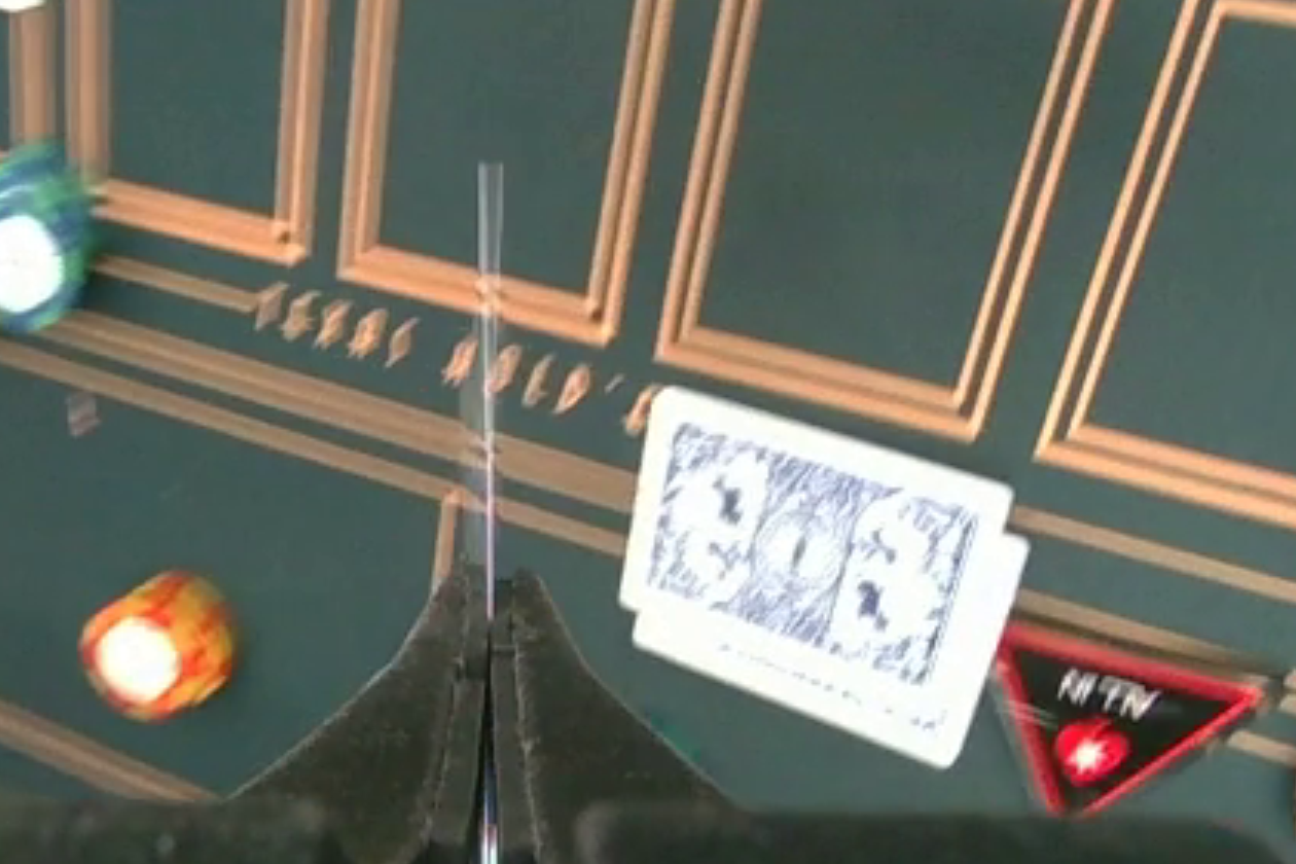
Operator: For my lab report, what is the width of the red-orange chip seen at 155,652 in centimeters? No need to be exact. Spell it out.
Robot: five centimetres
